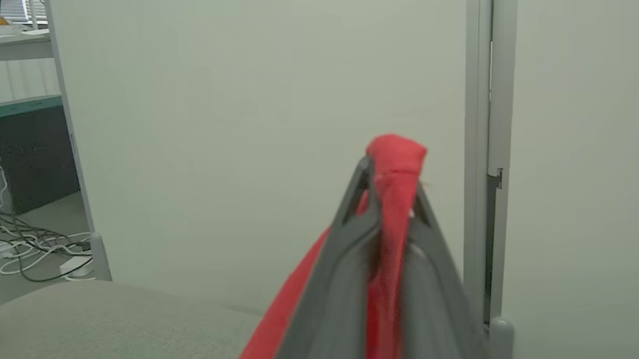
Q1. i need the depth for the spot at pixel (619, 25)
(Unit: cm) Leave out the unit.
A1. 41.5

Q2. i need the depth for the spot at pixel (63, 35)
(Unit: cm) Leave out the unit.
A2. 98.7

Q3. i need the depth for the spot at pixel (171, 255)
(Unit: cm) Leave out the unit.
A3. 101.8

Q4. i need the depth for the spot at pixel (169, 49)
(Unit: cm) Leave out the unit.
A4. 82.5

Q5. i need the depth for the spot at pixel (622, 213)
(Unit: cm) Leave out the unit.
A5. 47.9

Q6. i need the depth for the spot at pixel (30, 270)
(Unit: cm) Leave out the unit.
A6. 150.5

